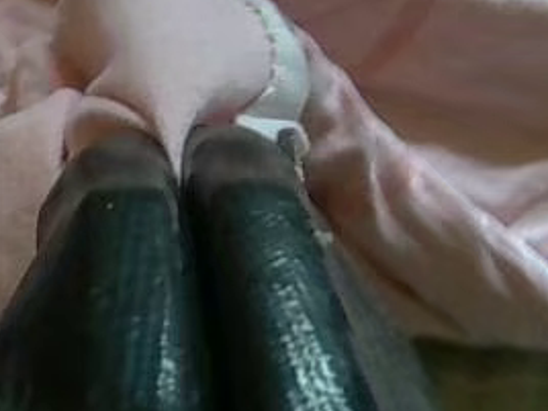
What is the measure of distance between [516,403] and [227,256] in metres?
0.290

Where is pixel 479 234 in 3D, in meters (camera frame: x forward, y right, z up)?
(0.293, 0.068, -0.009)

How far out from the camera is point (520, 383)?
33.5cm

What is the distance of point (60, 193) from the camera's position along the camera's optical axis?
72mm

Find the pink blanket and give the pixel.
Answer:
(168, 31)

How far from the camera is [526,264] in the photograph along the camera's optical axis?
0.984 ft

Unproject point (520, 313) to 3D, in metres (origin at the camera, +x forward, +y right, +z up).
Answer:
(0.301, 0.082, -0.036)

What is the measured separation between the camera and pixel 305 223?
71mm

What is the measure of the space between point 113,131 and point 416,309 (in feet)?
0.752

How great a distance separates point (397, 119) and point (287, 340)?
300 millimetres

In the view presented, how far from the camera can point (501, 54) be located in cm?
34.8

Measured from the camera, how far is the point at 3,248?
0.123 metres

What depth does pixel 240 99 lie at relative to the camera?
4.38 inches

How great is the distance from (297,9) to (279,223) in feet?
0.936

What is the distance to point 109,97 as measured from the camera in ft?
0.346
